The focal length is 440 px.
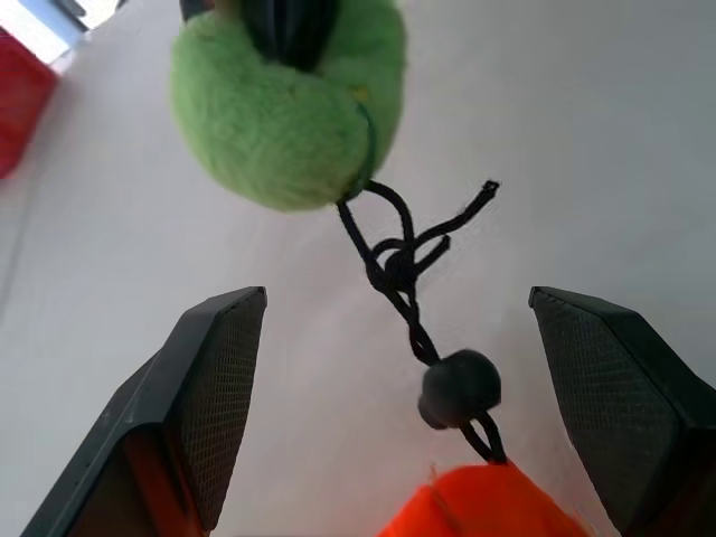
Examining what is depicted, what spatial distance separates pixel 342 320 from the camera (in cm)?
13.2

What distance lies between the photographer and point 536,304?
0.325 ft

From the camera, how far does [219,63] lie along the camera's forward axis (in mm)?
85

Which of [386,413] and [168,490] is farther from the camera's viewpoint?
[386,413]

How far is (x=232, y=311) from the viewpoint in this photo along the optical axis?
82 mm

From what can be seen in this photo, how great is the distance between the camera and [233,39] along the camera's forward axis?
8.8cm

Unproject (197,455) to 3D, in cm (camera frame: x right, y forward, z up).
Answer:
(-2.3, 6.4, -2.7)

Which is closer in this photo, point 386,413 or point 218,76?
point 218,76

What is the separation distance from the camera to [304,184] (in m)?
0.084

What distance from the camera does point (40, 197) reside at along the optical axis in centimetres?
29.9

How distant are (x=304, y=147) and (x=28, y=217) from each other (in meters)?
0.298

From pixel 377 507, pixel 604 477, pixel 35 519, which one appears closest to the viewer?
pixel 35 519

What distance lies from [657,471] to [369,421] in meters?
0.067

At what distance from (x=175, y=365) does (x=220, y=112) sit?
4.7 centimetres

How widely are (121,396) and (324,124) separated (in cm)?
5.6

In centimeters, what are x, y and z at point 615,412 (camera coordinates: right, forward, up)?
(4.1, 7.0, -2.3)

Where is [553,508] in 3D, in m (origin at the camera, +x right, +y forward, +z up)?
(0.031, 0.070, -0.038)

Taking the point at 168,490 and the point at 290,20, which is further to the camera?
the point at 290,20

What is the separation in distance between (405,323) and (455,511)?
54mm

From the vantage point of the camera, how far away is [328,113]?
83 millimetres

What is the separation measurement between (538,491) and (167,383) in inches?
2.41

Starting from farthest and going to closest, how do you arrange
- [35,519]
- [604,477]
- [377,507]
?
[377,507], [604,477], [35,519]

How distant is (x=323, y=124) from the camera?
0.270 feet
